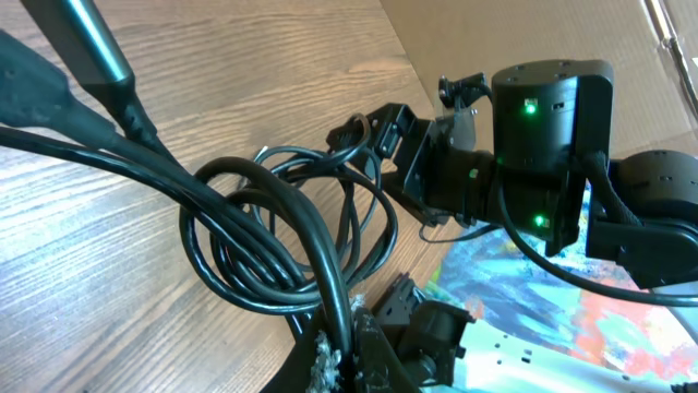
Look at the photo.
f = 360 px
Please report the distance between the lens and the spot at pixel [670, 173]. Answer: 22.6 centimetres
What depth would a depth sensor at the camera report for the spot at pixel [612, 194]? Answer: 22.2 centimetres
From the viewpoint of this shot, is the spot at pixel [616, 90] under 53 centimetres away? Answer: no
